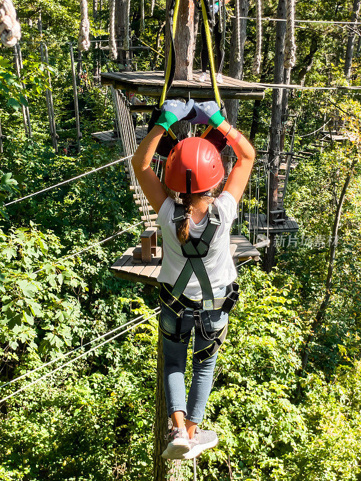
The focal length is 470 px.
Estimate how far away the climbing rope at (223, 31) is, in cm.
291.2
